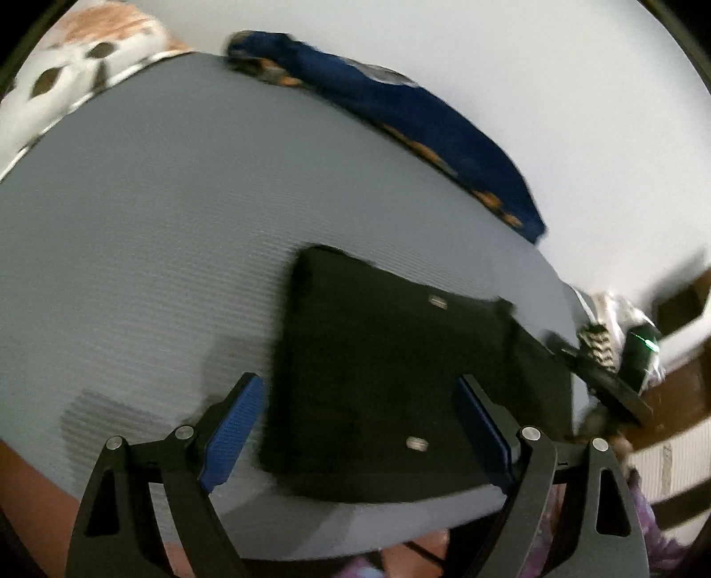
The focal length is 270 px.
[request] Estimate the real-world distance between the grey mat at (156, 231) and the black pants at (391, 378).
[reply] 8.3 inches
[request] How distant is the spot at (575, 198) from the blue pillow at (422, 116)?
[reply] 21.0 inches
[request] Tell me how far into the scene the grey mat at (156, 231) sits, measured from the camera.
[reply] 6.4 inches
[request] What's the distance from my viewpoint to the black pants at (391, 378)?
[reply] 7.6 inches
